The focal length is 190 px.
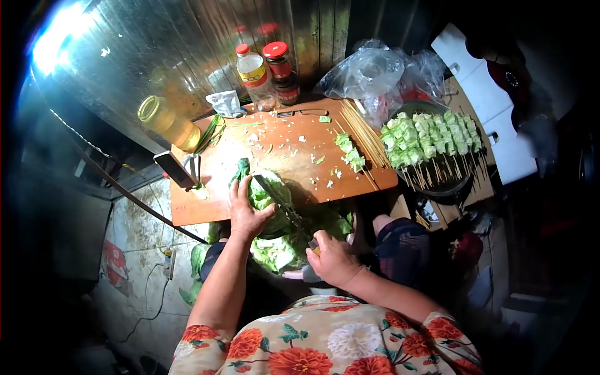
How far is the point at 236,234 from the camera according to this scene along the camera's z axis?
0.379 metres

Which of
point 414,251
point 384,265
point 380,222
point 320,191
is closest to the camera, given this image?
point 414,251

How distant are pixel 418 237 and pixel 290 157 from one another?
0.418 m

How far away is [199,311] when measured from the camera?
239 millimetres

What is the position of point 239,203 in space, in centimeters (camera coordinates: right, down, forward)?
(-13.6, 5.1, 40.3)

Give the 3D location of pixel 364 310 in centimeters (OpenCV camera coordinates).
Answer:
(9.4, 19.7, 23.1)

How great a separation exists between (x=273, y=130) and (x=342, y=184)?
0.281 meters

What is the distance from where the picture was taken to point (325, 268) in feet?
1.051

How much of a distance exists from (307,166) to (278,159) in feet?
0.305

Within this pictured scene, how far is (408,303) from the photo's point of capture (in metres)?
0.244

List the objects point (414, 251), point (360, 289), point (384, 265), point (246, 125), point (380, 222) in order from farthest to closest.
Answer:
point (380, 222) > point (246, 125) > point (384, 265) > point (414, 251) > point (360, 289)

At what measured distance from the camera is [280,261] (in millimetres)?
610

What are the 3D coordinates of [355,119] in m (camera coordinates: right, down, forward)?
(0.175, -0.200, 0.594)

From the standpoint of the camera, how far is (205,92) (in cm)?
55.4

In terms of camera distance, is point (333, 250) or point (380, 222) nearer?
point (333, 250)

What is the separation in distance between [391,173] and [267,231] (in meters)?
0.406

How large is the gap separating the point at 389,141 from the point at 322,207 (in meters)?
0.319

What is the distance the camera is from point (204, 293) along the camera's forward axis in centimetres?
26.7

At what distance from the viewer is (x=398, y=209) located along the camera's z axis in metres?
0.632

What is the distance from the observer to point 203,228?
33.49 inches

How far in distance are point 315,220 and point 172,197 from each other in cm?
54.1

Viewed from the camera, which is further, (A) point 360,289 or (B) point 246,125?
(B) point 246,125
